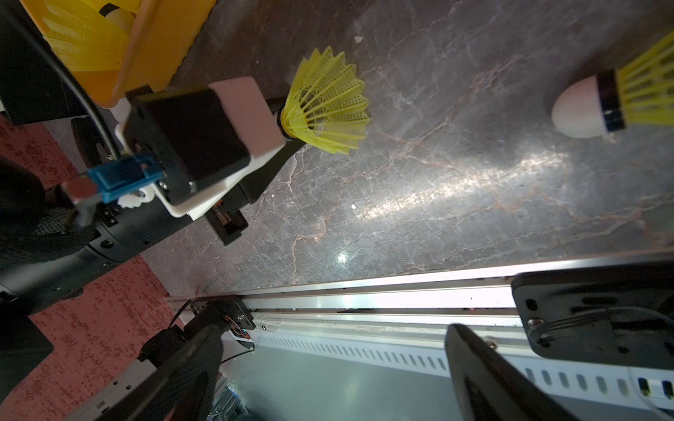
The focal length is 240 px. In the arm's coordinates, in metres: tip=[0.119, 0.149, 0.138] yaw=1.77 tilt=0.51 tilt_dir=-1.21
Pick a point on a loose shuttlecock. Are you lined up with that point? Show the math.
Loose shuttlecock: pixel (601, 106)
Going straight down, the gripper lands at: (412, 195)
Offset right in the image ~ 0.076 m
Offset up in the image ~ 0.074 m
Image right, in the arm's axes = (cos(yaw), sin(yaw)) = (cos(1.77), sin(1.77)) = (-0.198, 0.980)
Image up, in the arm's axes = (-sin(yaw), cos(yaw)) = (-0.980, -0.198)
Move = offset right * image right + offset up * image up = 0.076 * (-0.198, 0.980) + 0.074 * (-0.980, -0.198) = (-0.088, 0.060) m
New position = tip + move = (0.119, 0.149) + (-0.088, 0.060) = (0.031, 0.209) m
Length of the move = sqrt((-0.088)**2 + 0.060**2) = 0.107 m
Lined up (within 0.02 m)? 0.107 >= 0.02, so no
